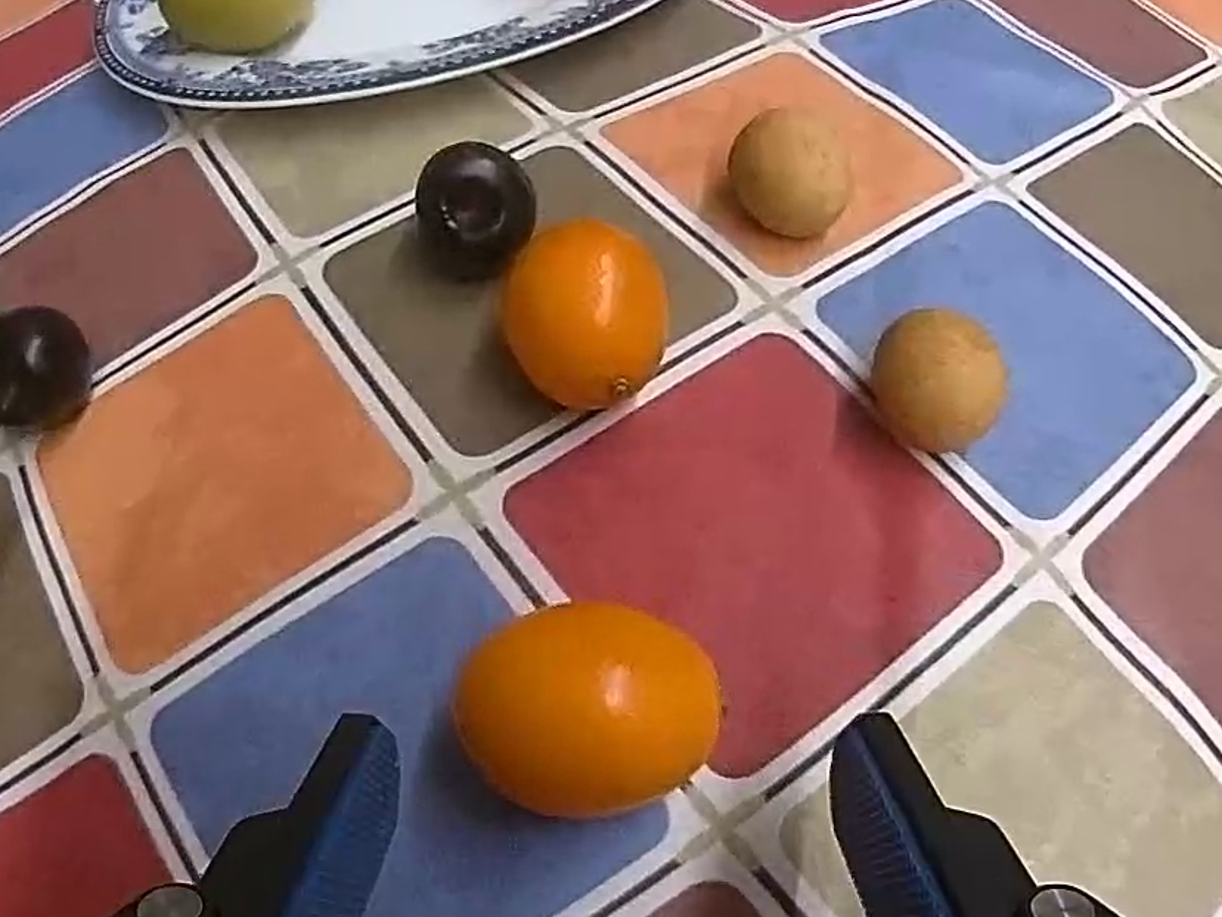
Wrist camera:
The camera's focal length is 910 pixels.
I'd like to know the width of the oval orange kumquat @ (588, 708). A rough figure will do.

36mm.

